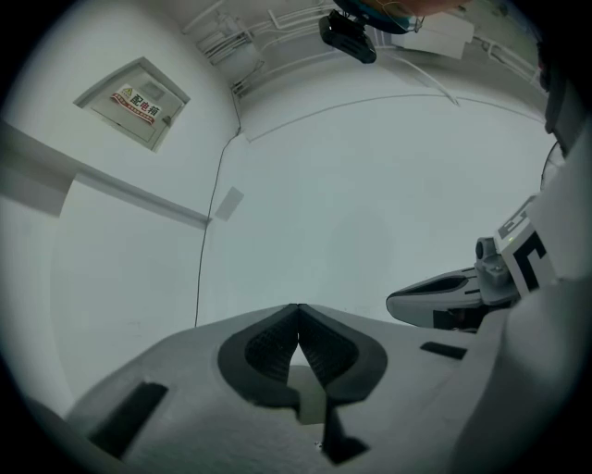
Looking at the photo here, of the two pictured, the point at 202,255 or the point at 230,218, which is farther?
the point at 230,218

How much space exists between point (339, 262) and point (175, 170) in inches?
31.99

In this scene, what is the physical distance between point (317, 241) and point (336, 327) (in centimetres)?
50.0

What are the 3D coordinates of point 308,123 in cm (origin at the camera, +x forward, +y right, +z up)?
(74.4, 7.4, 71.2)

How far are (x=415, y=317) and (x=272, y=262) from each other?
559mm

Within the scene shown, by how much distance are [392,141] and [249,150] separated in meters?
0.888

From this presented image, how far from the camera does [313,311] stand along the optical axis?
9.2 centimetres

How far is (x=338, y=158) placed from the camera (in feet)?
2.014

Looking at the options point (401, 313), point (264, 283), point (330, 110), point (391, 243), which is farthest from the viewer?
point (330, 110)

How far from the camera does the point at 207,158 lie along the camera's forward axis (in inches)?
26.42

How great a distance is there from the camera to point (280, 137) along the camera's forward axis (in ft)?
2.601

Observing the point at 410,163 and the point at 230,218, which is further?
the point at 230,218

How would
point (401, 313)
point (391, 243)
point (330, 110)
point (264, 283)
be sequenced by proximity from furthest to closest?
point (330, 110) > point (264, 283) > point (391, 243) > point (401, 313)

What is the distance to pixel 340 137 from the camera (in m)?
0.637

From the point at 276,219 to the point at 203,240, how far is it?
0.392 metres

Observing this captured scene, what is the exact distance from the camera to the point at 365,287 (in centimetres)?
45.8

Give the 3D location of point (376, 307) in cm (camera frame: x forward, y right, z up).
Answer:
(42.6, 28.6, -25.7)

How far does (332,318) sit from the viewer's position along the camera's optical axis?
7.9 cm

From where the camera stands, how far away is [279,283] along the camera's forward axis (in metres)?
0.574

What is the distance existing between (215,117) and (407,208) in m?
1.307

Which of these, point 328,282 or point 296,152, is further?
point 296,152

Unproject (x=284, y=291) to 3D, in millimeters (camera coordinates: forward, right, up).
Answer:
(559, -51, -231)

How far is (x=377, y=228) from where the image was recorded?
1.601 feet
